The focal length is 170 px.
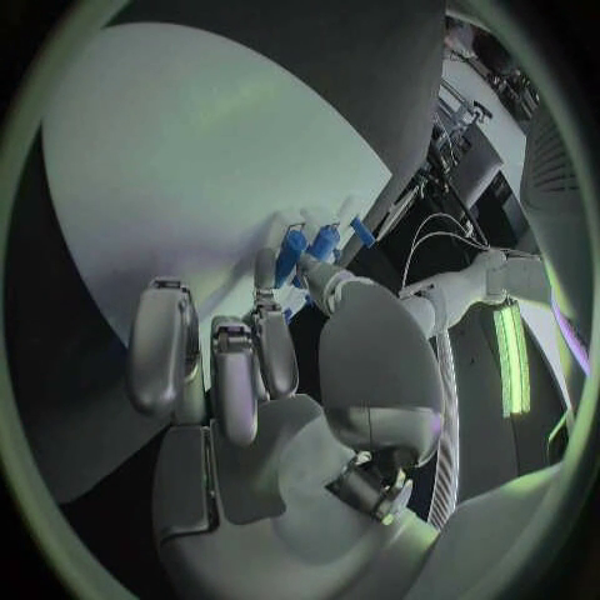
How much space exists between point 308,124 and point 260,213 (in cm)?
5.2

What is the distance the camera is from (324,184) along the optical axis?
129mm

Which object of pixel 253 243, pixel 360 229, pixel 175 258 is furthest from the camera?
pixel 360 229

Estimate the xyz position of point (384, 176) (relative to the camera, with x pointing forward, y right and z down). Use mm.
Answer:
(238, 152, -169)

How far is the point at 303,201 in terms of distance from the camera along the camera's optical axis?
126 millimetres

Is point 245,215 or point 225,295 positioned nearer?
point 245,215

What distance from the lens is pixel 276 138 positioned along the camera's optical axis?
69 millimetres

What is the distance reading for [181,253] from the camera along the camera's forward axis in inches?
2.86

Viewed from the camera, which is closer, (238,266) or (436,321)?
(238,266)

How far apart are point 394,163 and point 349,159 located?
0.194 meters

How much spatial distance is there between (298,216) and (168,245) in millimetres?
89

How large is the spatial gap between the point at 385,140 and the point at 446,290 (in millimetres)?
310

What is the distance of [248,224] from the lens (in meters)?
0.099

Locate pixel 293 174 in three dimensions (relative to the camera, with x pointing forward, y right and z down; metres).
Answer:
(0.096, -0.002, -0.064)

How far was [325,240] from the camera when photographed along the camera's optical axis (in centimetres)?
13.9

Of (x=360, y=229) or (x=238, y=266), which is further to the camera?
(x=360, y=229)

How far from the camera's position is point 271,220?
0.374ft

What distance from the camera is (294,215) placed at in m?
0.120

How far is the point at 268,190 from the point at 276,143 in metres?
0.024

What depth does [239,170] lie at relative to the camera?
6.8 centimetres

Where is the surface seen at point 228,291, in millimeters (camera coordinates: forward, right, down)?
(132, -56, -5)

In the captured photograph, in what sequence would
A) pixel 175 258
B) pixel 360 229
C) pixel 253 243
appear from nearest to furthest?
1. pixel 175 258
2. pixel 253 243
3. pixel 360 229
